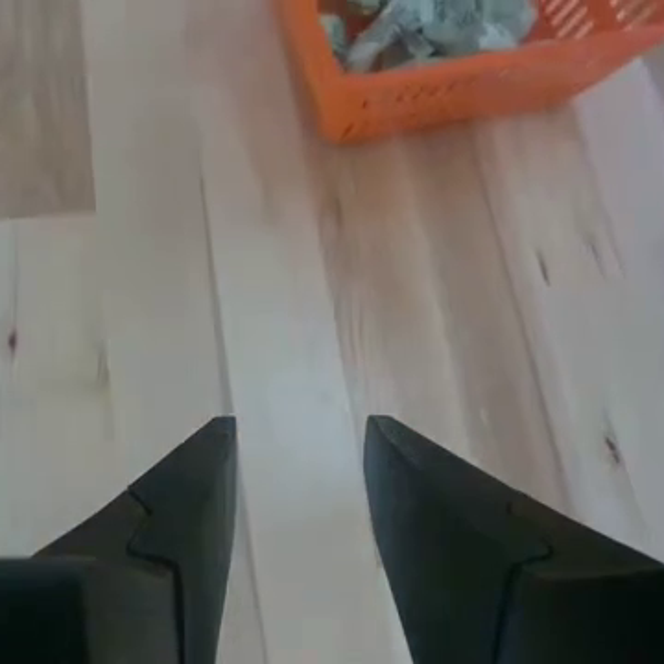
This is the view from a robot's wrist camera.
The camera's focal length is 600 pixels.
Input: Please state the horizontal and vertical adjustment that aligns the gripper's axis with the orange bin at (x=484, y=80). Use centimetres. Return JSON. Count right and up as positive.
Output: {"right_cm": 7.9, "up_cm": 6.7}
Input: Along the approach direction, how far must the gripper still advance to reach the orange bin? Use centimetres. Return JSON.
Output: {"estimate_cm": 15.0}
